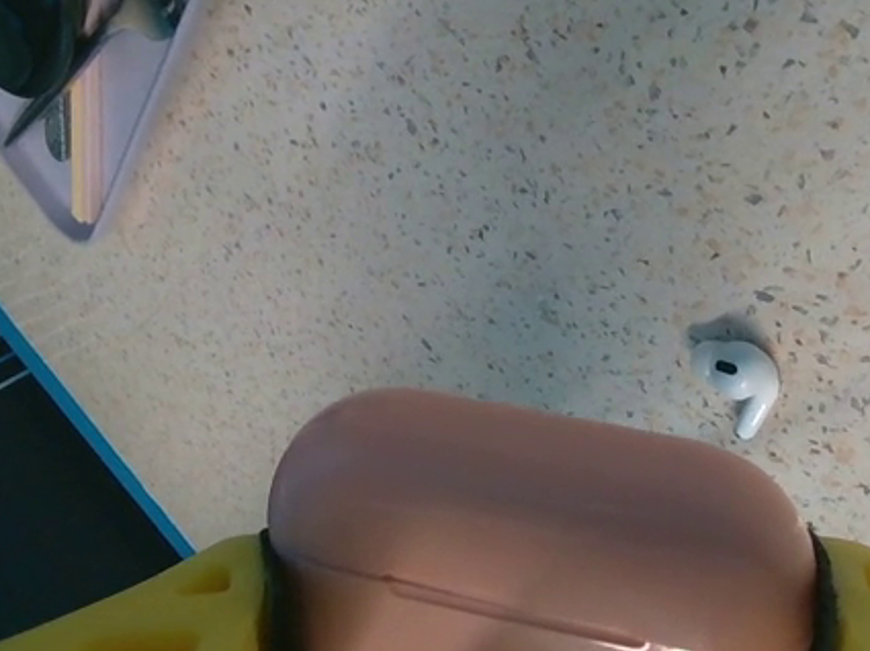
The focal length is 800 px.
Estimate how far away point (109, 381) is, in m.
0.514
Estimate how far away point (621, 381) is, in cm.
24.7
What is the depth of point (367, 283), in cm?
30.0
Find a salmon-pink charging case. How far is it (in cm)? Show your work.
Position in the image: (508, 572)
Endpoints: (277, 552), (807, 648)
Apparent span = sqrt((807 - 277)**2 + (648 - 552)**2) = 539 px
True span ~ 5.2 cm
Depth = focal length * true span / apparent span = 800 * 5.2 / 539 = 7.7 cm
